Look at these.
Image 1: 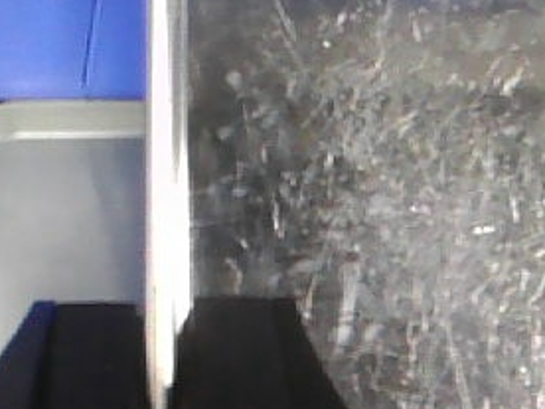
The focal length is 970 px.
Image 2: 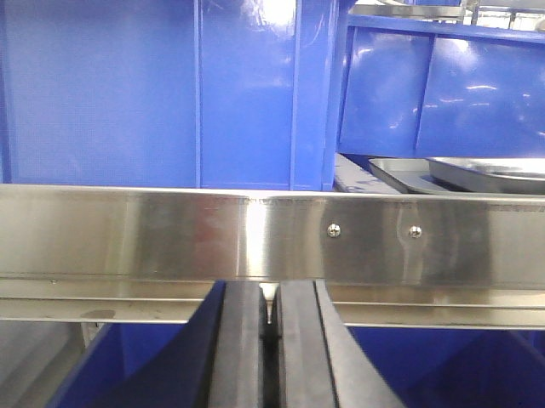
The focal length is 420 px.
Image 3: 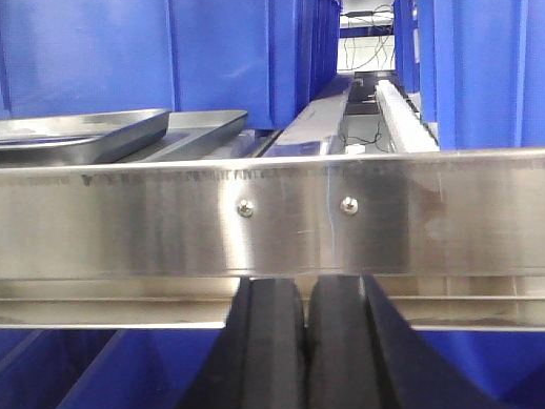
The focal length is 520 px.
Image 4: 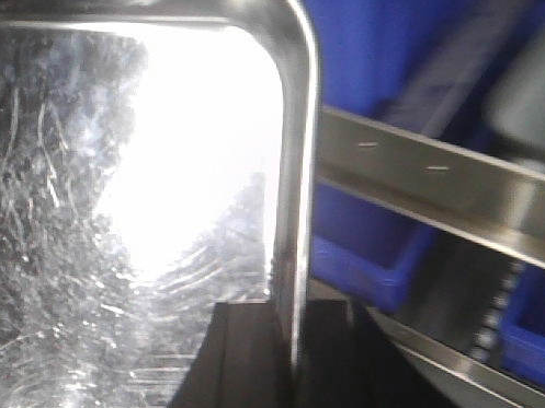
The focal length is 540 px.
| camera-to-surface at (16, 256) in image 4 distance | 14.1 centimeters |
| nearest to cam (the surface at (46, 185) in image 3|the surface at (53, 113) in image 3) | the surface at (46, 185) in image 3 |
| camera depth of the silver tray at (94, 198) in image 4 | 13.5 centimeters |
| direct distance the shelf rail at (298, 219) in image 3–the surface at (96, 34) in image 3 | 37.0 centimeters |
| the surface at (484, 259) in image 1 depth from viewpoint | 19.8 centimeters |
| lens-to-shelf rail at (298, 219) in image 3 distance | 27.4 centimeters |
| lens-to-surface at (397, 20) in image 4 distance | 40.3 centimeters |
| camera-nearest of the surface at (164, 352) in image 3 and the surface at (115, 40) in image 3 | the surface at (115, 40) in image 3 |
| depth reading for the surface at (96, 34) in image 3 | 53.1 centimeters |
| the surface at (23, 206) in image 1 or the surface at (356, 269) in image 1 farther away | the surface at (23, 206) in image 1 |
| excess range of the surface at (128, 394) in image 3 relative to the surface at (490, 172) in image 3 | 62.8 centimeters |
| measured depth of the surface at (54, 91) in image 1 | 46.7 centimeters |
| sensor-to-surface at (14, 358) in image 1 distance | 10.3 centimeters |
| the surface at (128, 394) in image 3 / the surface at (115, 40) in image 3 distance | 58.9 centimeters |
